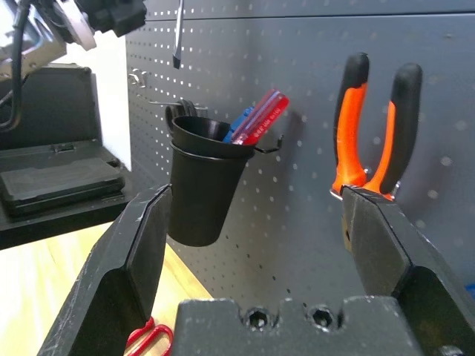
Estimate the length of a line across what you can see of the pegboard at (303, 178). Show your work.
Real size ≈ 28.7 cm
Opposite edges: (300, 18), (306, 303)
Size in pixels = √((306 − 300)² + (303 − 18)²) = 285 px
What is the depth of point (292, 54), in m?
0.28
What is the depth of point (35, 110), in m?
1.29
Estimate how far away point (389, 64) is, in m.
0.21
